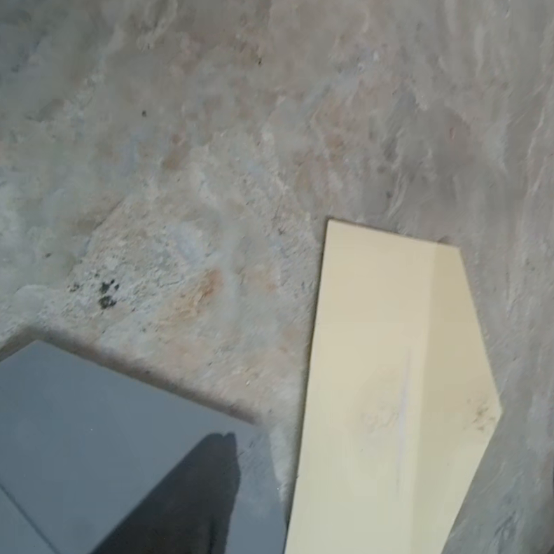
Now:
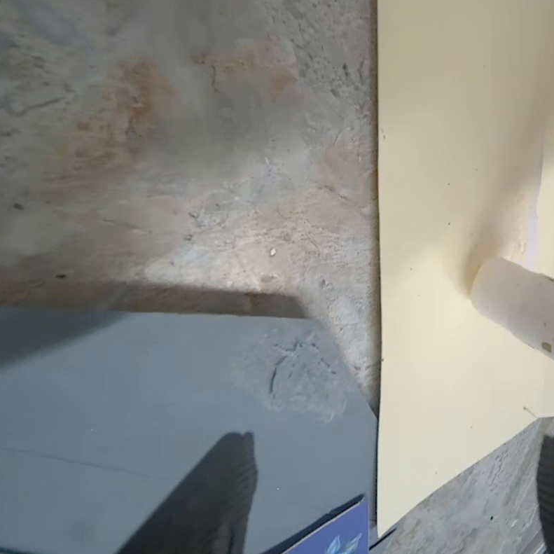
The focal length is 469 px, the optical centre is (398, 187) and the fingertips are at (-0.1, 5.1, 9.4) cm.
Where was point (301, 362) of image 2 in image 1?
[251, 458]
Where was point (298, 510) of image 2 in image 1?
out of view
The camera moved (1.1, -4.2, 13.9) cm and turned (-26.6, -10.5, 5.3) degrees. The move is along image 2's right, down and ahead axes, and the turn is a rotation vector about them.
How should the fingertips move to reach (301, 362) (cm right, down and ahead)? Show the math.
Match in image 1: (251, 458)
Lens distortion: small, but non-square pixels can throw off triangulation
Depth ~ 15.0 cm
Right of the camera ~ -3.1 cm
Down from the camera ~ 5.2 cm
Offset = (right, down, depth) - fingertips = (-3.1, 5.2, 15.0) - (-0.1, 5.1, 9.4) = (-3.0, 0.1, 5.6) cm
Would the fingertips close on that exact spot? no
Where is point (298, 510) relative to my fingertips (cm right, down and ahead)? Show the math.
Match in image 1: out of view, so can't triangulate
Depth ~ 17.2 cm
Right of the camera ~ -3.6 cm
Down from the camera ~ 11.0 cm
Offset = (right, down, depth) - fingertips = (-3.6, 11.0, 17.2) - (-0.1, 5.1, 9.4) = (-3.5, 5.9, 7.8) cm
Would the fingertips close on that exact spot? no
